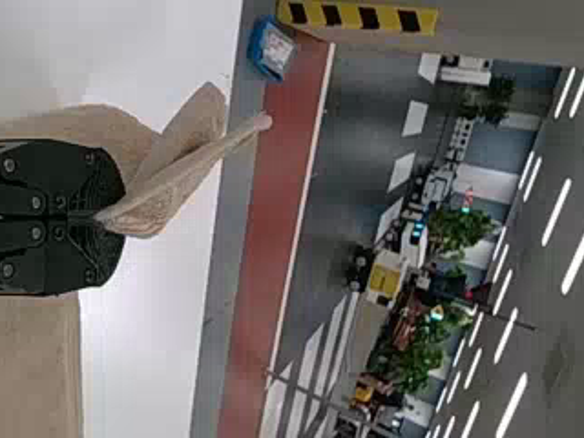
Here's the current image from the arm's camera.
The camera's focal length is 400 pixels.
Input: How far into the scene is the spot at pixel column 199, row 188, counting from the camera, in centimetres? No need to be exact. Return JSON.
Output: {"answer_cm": 54}
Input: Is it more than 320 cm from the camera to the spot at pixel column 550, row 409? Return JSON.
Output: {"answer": true}
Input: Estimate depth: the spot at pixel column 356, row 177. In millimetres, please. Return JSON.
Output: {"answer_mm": 4662}
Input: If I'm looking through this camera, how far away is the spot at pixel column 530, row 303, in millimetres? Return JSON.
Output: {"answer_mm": 7031}
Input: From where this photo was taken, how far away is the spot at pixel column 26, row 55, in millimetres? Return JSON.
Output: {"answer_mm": 287}
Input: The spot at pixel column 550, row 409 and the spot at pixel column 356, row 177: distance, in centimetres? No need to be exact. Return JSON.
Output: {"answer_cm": 345}
